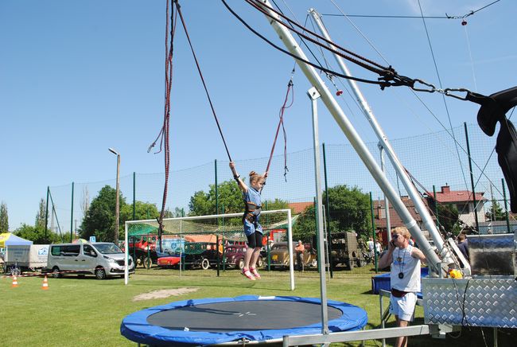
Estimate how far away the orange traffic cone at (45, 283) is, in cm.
969.5
